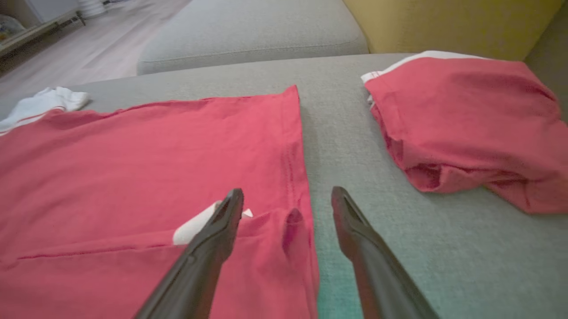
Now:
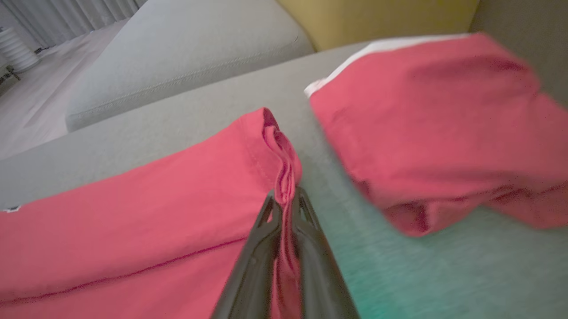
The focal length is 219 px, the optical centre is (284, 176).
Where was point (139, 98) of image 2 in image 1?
[206, 60]
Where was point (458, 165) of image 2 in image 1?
[473, 144]
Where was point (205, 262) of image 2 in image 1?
[266, 174]
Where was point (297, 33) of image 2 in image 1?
[358, 34]
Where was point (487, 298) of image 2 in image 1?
[472, 244]
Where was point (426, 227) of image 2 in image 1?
[437, 183]
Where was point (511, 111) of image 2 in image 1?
[527, 123]
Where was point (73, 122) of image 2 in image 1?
[144, 68]
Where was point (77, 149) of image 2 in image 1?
[162, 85]
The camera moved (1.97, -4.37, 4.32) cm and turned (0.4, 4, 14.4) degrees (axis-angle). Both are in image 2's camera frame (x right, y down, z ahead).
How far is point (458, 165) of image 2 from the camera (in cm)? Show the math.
In image 1: (473, 144)
Lens distortion: small
Without the rotation = (473, 144) rotated by (-0.4, -4, -14.4) degrees = (435, 106)
Shift in y = 106 − 165 = -59 px
Pixels from centre = 106 − 176 = -70 px
Depth = (focal length × move down − pixels from centre × move ahead) / shift = (219 × (-4.37) − (-70) × 4.32) / (-59) = (-957.03 − (-302.4)) / (-59) = -654.63 / (-59) = 11.1 cm
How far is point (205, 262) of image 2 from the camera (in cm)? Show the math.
In image 1: (266, 174)
Lens distortion: small
Without the rotation = (266, 174) rotated by (-0.4, -4, -14.4) degrees = (251, 182)
Shift in y = 182 − 262 = -80 px
Pixels from centre = 182 − 176 = 6 px
Depth = (focal length × move down − pixels from centre × move ahead) / shift = (219 × (-4.37) − 6 × 4.32) / (-80) = (-957.03 − 25.92) / (-80) = -982.95 / (-80) = 12.3 cm
